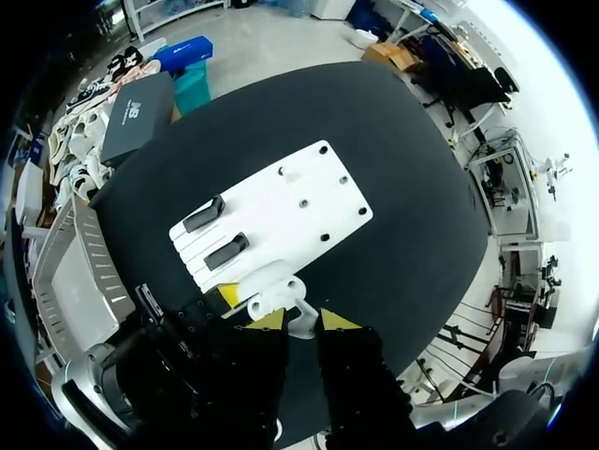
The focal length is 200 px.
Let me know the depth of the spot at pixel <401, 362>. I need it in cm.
34.1 cm

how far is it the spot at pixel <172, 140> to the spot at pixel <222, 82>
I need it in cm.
125.9 cm

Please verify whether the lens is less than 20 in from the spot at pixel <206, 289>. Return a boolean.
true

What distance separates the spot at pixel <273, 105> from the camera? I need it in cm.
30.5 cm

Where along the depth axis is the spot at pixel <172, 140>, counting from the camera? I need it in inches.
10.3 in

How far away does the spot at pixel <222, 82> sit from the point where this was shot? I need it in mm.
1018 mm

